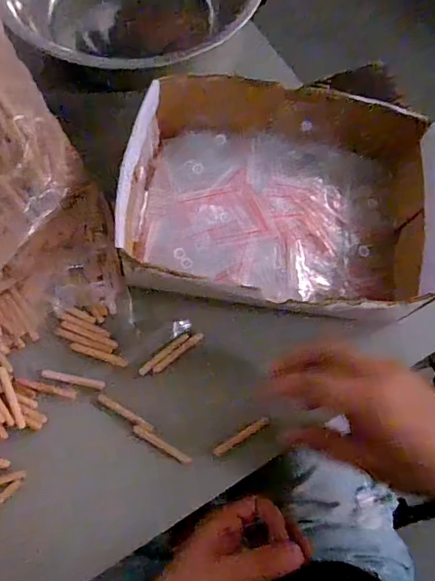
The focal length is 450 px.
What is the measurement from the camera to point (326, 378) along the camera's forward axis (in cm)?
33.5

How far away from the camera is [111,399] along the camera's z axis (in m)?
0.34

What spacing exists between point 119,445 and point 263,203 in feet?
0.77

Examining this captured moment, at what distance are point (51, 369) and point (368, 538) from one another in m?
0.40

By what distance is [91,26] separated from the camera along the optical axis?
1.538ft

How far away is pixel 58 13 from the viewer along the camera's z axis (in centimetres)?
45.1

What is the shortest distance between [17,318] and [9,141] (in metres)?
0.14

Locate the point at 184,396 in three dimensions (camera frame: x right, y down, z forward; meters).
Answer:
(-0.026, 0.084, 0.349)

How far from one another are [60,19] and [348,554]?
63.3 centimetres

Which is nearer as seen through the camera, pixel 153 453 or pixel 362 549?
pixel 153 453

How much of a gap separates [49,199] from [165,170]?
0.11 m

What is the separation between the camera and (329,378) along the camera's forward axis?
13.16 inches

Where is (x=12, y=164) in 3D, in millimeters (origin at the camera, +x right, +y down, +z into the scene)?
(-160, -98, 345)

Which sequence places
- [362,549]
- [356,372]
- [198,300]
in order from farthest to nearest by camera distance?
[362,549], [198,300], [356,372]

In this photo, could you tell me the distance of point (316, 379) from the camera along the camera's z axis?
0.34 metres

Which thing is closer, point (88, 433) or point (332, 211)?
point (88, 433)

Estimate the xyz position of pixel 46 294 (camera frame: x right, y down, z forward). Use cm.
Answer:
(-14.0, 0.4, 36.0)

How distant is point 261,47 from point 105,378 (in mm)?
376

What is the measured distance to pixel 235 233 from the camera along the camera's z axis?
1.276 feet

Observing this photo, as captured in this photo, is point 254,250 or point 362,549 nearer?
point 254,250

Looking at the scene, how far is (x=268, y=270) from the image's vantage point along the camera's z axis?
38.0 centimetres

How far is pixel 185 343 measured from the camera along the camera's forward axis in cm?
36.1

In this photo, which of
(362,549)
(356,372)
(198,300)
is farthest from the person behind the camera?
(362,549)
